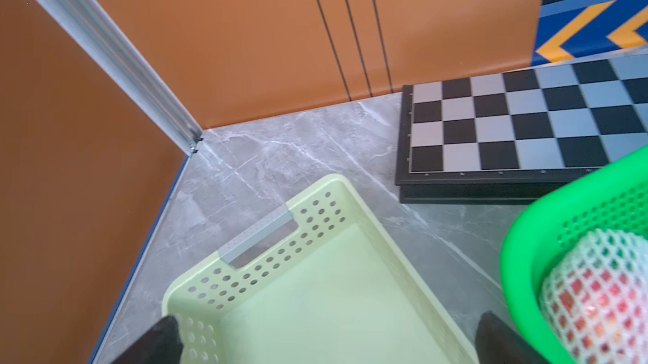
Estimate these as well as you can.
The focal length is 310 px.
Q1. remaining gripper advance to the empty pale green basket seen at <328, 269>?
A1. Looks like 189 mm.

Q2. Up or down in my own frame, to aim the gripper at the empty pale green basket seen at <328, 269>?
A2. Move down.

